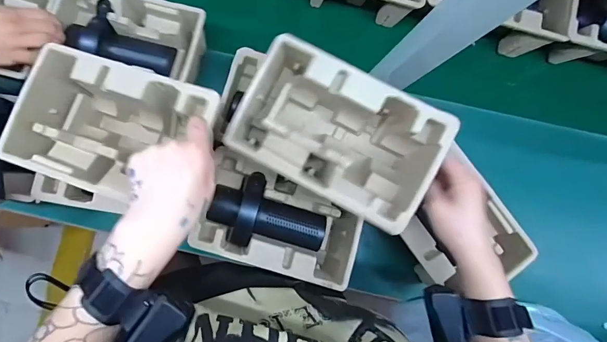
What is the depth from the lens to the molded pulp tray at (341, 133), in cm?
45.5
